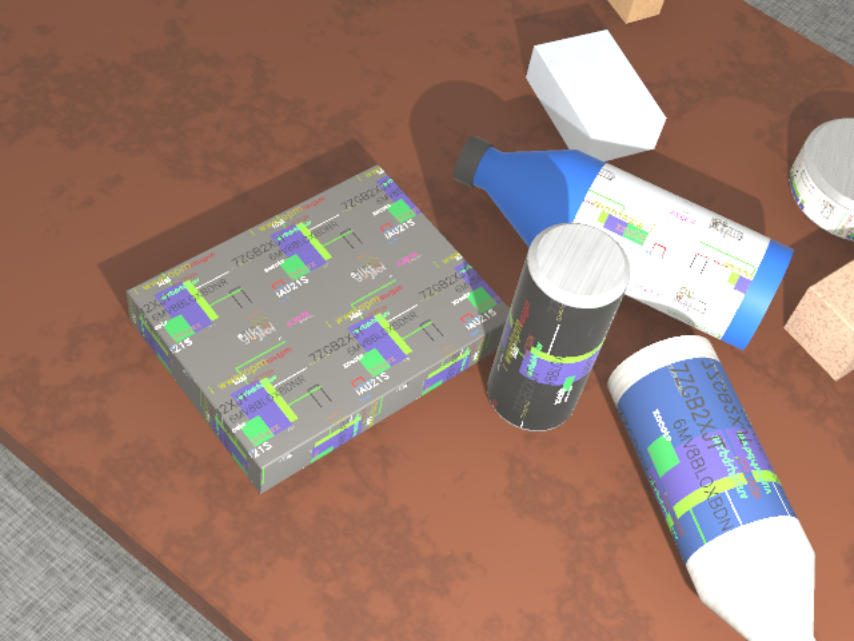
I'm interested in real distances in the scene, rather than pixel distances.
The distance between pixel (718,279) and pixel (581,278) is 14.2 cm.
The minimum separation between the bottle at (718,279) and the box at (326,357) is 3.4 cm.
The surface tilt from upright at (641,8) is 0 deg.
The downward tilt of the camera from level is 55 deg.
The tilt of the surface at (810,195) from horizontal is 90 deg.
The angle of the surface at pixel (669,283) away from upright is 21 deg.
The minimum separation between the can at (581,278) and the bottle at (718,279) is 5.4 cm.
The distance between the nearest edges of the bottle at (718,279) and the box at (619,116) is 3.0 cm.
